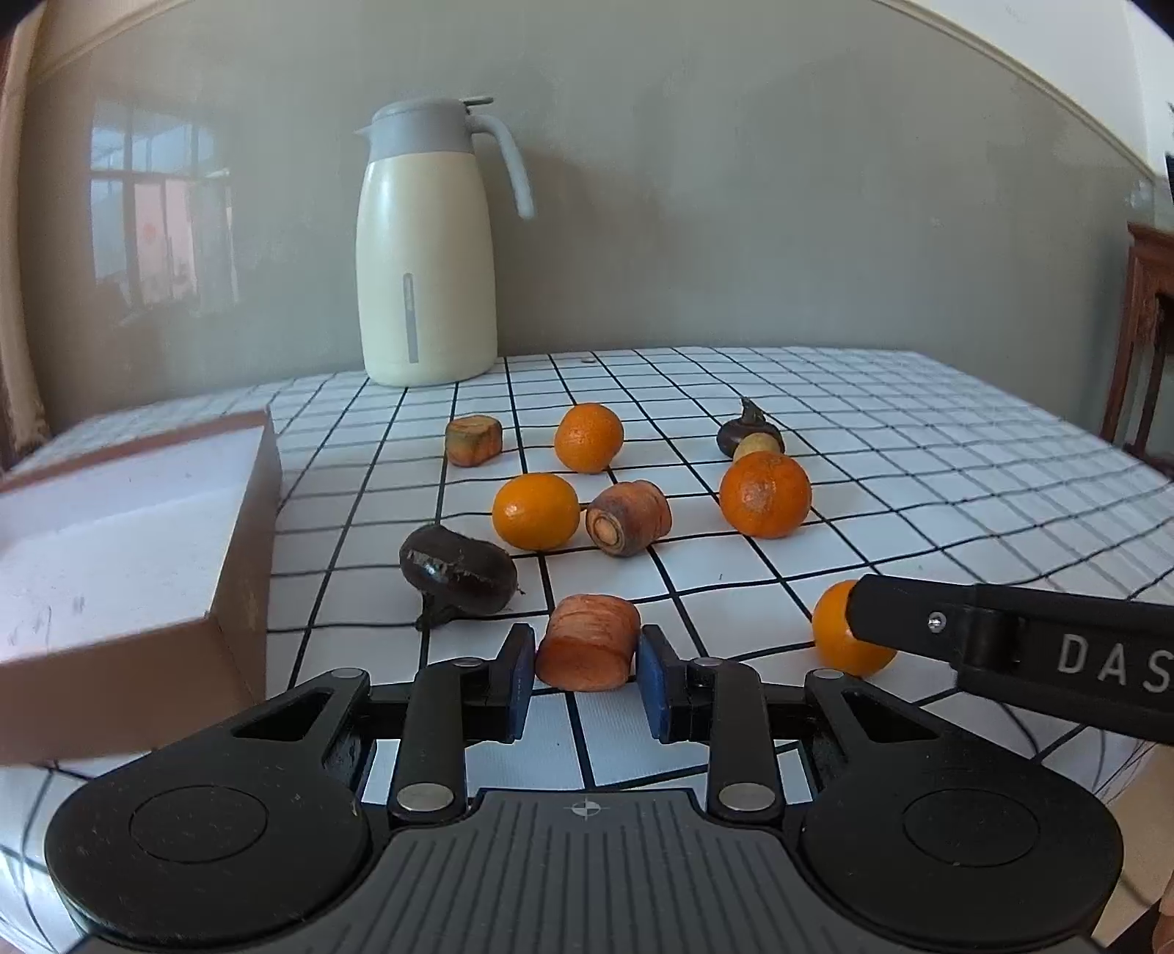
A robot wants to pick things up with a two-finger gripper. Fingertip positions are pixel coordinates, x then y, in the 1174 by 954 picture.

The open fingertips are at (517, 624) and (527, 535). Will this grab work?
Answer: No

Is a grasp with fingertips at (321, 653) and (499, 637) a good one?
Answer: No

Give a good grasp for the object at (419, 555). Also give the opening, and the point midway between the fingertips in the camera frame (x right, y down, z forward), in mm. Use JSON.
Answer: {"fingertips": [[360, 629], [564, 572]], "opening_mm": 77, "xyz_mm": [-43, 33, 188]}

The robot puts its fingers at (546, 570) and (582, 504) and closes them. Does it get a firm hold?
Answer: Yes

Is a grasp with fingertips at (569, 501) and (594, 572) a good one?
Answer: Yes

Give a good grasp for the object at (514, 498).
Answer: [[488, 520], [685, 537]]

